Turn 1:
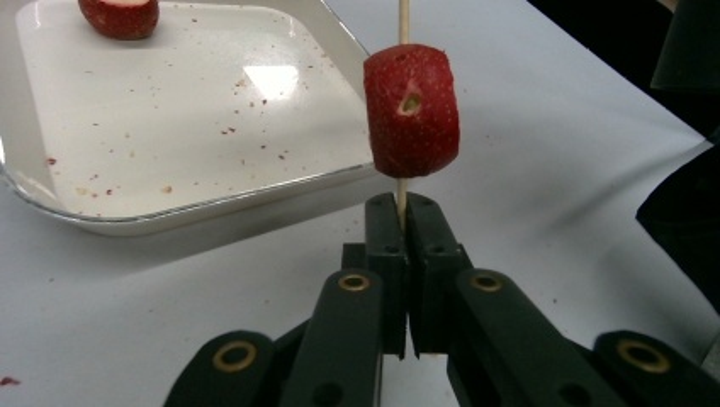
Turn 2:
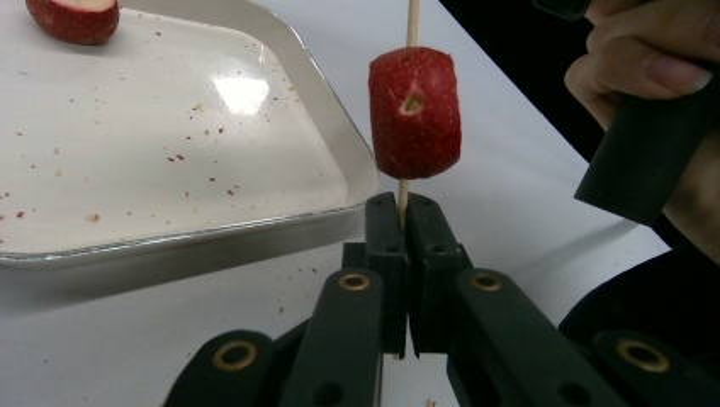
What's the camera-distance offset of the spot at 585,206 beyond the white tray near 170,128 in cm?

17.4 cm

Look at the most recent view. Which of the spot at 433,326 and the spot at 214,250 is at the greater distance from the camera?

The spot at 214,250

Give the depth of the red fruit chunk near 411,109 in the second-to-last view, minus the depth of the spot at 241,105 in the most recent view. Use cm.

-10.1 cm

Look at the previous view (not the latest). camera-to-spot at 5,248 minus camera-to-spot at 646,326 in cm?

-6.5 cm

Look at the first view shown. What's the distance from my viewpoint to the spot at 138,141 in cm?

13.5 cm

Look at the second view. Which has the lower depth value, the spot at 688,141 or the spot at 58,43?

The spot at 688,141

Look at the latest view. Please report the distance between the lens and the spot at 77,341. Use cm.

9.6 cm

